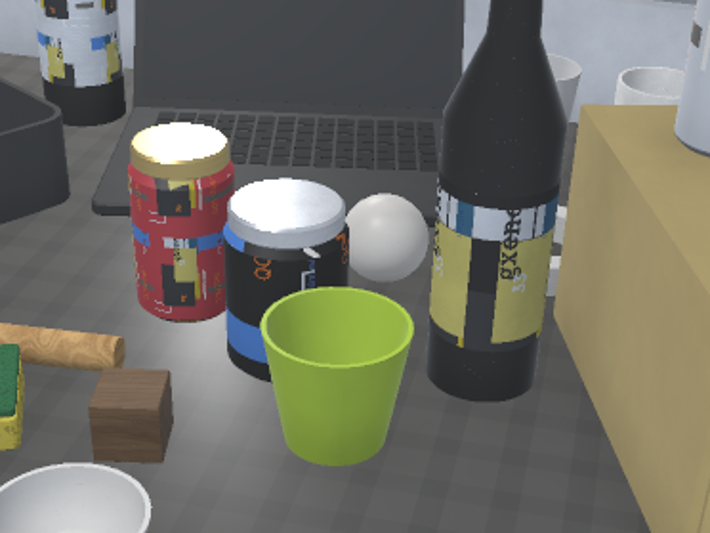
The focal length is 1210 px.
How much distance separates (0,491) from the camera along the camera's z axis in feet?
2.155

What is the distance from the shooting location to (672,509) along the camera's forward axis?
65.3 centimetres

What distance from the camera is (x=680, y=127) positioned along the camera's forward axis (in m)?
0.759

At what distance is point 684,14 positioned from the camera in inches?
46.14

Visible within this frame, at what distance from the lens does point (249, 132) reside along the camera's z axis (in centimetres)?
114.8

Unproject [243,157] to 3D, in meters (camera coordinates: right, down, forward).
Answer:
(-0.099, -0.097, 1.098)

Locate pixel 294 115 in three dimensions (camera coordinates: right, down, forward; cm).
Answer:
(-5.8, -14.6, 119.1)

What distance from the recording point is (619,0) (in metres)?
1.187

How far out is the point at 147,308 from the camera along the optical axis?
87.5 cm

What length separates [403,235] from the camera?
896 mm

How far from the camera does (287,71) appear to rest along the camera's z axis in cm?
119.6

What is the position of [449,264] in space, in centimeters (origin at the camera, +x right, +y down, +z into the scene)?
(6.0, -0.1, 76.4)
